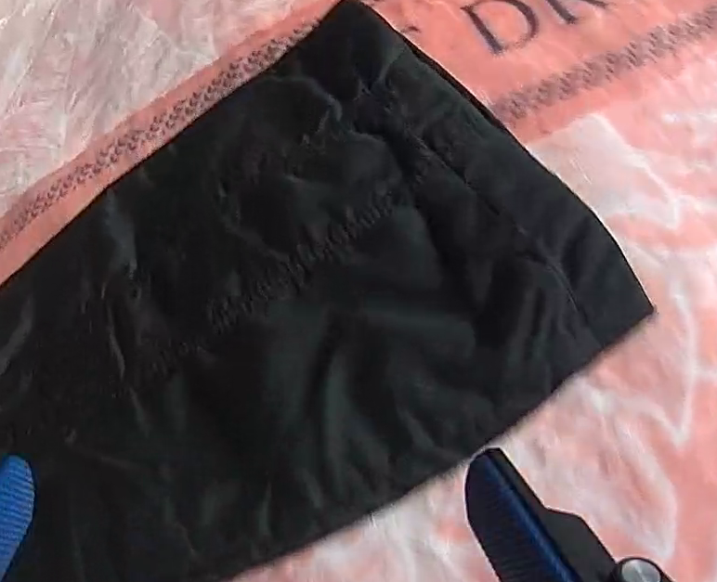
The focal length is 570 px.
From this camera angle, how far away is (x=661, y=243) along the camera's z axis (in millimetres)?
194

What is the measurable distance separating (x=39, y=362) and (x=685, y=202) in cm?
30.1

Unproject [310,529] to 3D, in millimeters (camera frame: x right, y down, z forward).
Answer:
(-15, 85, 191)

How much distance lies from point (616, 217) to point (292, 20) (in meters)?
0.201

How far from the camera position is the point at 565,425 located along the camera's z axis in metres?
0.183

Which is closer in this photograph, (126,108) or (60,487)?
(60,487)

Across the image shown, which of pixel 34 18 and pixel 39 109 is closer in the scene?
pixel 39 109

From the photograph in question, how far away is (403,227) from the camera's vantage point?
0.212 meters

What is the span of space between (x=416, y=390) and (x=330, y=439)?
3.5cm

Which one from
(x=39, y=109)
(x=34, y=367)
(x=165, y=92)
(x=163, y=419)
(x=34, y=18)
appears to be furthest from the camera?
(x=34, y=18)

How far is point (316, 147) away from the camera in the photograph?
23.6cm

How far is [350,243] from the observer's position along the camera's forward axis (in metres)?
0.217

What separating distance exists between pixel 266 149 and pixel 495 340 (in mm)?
131

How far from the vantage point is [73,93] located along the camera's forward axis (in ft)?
1.124

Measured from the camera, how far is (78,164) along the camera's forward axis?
31.1cm

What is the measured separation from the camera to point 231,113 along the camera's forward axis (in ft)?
0.872

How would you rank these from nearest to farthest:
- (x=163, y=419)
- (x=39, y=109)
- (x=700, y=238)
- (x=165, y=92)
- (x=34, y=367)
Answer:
(x=700, y=238)
(x=163, y=419)
(x=34, y=367)
(x=165, y=92)
(x=39, y=109)

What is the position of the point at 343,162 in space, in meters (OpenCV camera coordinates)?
(-0.005, -0.052, 0.229)

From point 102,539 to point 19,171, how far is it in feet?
0.857

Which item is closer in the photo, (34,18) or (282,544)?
(282,544)

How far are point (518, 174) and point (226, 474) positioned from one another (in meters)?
0.156

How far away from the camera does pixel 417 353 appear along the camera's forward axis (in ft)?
0.640

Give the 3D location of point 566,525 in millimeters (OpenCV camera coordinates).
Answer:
(37, 39, 86)
